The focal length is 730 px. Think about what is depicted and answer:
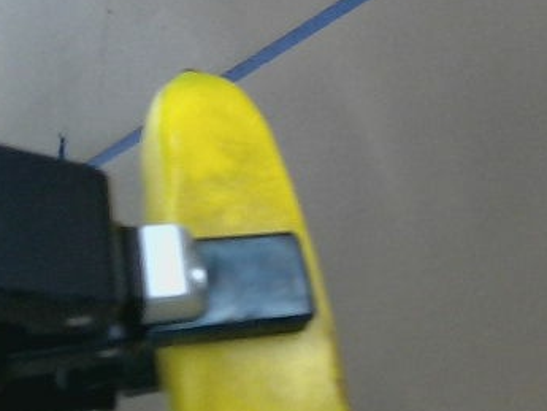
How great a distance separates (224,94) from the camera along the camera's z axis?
166mm

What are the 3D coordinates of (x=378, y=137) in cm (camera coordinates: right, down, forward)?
(5.4, -3.5, 37.4)

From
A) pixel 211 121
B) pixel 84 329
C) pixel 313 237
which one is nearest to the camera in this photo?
pixel 84 329

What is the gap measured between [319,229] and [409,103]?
3.26 inches

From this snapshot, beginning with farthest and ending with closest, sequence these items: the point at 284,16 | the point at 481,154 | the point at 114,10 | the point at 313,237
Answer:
the point at 114,10
the point at 284,16
the point at 313,237
the point at 481,154

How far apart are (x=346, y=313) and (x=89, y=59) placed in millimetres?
308

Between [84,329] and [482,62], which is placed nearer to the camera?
[84,329]

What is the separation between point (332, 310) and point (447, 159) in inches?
3.90

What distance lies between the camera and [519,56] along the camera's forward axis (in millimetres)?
326

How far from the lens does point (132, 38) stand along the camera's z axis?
20.74 inches

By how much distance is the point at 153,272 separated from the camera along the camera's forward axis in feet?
0.425

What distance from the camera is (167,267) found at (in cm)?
13.1

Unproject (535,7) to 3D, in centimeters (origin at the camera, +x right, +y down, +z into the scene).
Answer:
(11.7, -8.9, 32.3)

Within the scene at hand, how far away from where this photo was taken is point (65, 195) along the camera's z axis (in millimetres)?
117

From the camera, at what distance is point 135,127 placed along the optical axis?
513mm

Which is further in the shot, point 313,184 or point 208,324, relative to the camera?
point 313,184

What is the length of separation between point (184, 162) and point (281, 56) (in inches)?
11.18

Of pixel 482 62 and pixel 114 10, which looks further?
pixel 114 10

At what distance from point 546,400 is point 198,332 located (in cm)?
21.9

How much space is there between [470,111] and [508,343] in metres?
0.106

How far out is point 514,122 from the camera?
325 mm

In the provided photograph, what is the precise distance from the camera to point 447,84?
13.74 inches

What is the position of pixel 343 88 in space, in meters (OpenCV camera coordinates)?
(0.038, -0.063, 0.392)
